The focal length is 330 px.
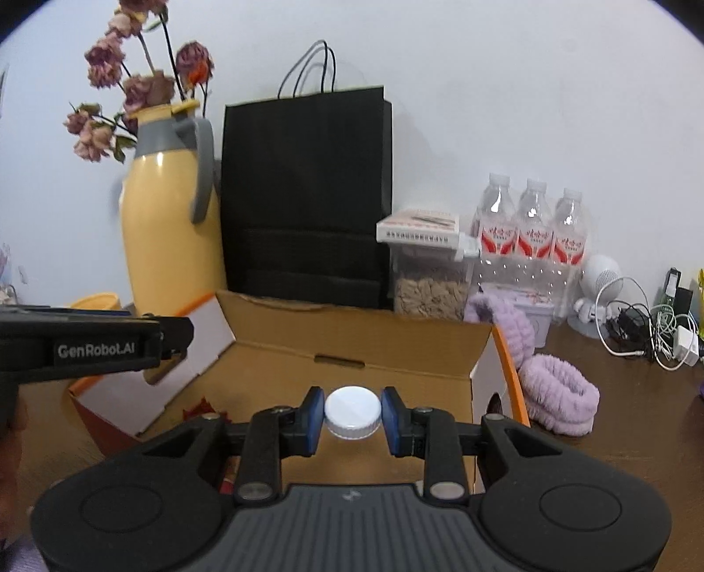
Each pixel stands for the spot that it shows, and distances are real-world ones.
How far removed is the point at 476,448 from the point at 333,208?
0.387 metres

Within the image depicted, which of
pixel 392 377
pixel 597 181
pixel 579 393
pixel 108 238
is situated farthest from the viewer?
pixel 108 238

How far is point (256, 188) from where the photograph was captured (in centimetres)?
44.3

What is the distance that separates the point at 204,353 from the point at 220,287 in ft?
0.345

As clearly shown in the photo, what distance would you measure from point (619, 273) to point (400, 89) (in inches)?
18.08

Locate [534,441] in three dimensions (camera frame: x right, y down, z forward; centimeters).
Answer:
(4.9, 3.3, 7.3)

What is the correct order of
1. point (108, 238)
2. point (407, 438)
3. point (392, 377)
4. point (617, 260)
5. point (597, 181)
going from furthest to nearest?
point (108, 238), point (617, 260), point (597, 181), point (392, 377), point (407, 438)

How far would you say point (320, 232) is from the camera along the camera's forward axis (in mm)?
441

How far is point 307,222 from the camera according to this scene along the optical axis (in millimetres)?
441

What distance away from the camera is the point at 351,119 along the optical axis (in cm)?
36.4

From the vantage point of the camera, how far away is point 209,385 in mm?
323

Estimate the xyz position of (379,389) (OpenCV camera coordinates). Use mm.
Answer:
(27, 74, 328)

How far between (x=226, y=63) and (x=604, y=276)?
0.765 m

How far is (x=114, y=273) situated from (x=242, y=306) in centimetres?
63.6

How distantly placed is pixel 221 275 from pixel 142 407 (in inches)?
8.57

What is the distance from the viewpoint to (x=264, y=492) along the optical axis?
0.056m

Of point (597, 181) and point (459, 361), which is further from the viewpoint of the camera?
point (597, 181)

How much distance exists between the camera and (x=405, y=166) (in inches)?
18.91

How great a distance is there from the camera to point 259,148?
418 mm

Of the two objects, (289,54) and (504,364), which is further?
(289,54)

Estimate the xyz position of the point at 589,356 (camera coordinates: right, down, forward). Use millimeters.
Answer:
(346, 57, 384)

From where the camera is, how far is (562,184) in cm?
42.1

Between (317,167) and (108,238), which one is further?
(108,238)
